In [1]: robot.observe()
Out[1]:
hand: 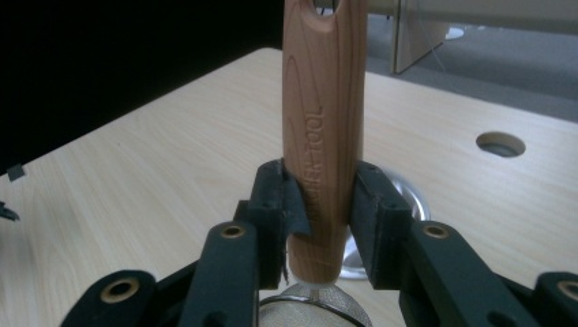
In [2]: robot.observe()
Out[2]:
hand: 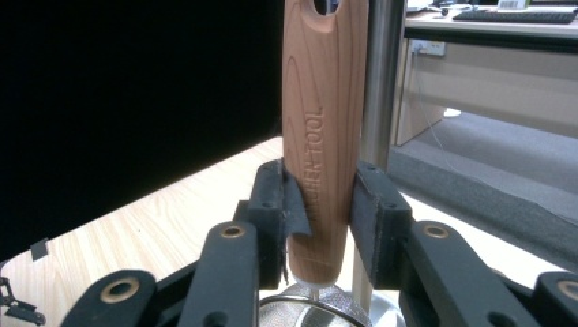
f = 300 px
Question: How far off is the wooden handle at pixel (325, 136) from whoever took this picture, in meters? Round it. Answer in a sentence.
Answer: The range from the camera to the wooden handle at pixel (325, 136) is 0.09 meters.

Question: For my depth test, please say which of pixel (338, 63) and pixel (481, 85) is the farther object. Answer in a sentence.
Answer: Looking at pixel (338, 63) and pixel (481, 85), the one further back is pixel (481, 85).

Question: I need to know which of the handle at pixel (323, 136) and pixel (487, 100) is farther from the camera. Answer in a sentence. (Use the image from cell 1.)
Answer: Of the handle at pixel (323, 136) and pixel (487, 100), the more distant from the viewpoint is pixel (487, 100).

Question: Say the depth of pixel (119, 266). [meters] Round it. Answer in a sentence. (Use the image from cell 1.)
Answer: From where the picture was taken, pixel (119, 266) is about 0.31 meters away.

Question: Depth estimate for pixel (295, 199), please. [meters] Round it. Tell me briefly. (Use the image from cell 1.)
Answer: Pixel (295, 199) appears at a camera distance of 0.09 meters.

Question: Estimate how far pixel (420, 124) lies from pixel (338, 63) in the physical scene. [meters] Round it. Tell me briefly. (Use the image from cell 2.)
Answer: As the crow flies, pixel (338, 63) to pixel (420, 124) is 2.09 meters.

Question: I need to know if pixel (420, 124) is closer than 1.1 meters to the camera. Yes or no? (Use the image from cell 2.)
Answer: no

